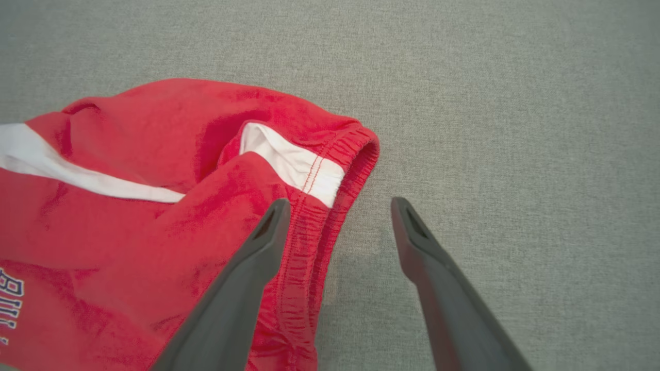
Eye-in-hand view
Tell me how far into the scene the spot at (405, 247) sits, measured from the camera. The spot at (405, 247) has a depth from the camera of 8.6cm.
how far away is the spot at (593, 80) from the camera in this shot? The estimated depth of the spot at (593, 80) from the camera is 20.4cm.
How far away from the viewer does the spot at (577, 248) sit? The distance from the camera to the spot at (577, 248) comes out to 16.9cm.
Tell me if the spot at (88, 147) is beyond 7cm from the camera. Yes.
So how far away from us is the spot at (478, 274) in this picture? The camera sees the spot at (478, 274) at a depth of 16.4cm.
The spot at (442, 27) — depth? The distance from the camera to the spot at (442, 27) comes out to 21.8cm.
